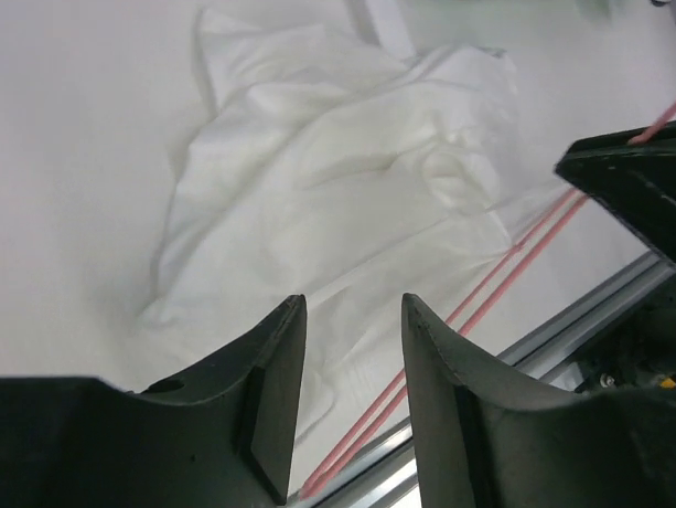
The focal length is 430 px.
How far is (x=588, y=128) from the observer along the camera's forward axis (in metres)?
0.44

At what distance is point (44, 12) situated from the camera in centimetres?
25.2

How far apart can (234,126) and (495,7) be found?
292mm

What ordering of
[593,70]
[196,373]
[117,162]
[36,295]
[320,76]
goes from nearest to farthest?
1. [196,373]
2. [36,295]
3. [117,162]
4. [320,76]
5. [593,70]

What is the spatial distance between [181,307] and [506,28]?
0.38m

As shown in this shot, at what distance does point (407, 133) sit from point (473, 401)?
269 mm

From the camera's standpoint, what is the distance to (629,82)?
18.58 inches

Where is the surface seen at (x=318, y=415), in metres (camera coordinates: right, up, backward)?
(-0.013, -0.110, -0.293)

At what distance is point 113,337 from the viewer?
0.821 feet

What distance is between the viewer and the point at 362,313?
1.027 ft

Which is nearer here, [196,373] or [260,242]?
[196,373]

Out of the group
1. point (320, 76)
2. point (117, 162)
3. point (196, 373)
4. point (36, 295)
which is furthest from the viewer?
point (320, 76)

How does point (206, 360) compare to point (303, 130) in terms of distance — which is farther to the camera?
point (303, 130)

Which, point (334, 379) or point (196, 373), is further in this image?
point (334, 379)

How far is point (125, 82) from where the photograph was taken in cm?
26.5

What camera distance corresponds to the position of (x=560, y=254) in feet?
1.32

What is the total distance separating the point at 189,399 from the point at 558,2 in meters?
0.53

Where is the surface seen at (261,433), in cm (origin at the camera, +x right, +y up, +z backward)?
(-1.4, -3.4, -8.2)

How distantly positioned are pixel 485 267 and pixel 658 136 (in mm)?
179

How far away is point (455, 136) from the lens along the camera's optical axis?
0.32 m

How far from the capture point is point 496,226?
373mm

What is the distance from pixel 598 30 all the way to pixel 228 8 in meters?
0.40

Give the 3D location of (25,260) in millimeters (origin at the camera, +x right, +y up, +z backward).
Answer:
(-170, -3, -237)
